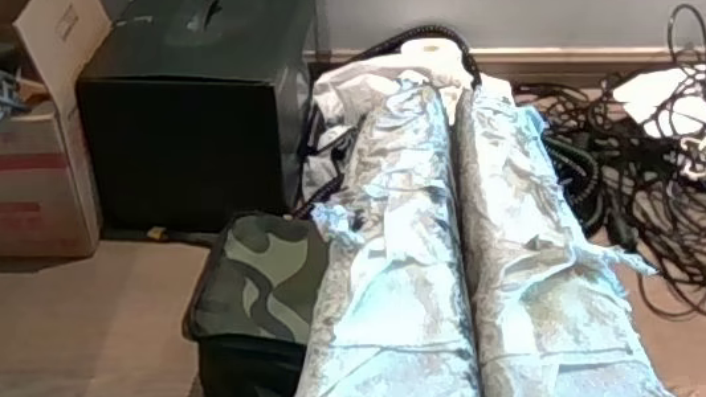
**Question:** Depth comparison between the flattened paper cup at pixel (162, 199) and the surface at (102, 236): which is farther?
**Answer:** Not in the image.

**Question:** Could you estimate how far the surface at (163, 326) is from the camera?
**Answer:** Approx. 41.8 in.

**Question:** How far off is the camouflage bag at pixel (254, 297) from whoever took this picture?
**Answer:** Approx. 33.5 in.

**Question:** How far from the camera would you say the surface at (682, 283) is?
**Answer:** Approx. 42.8 in.

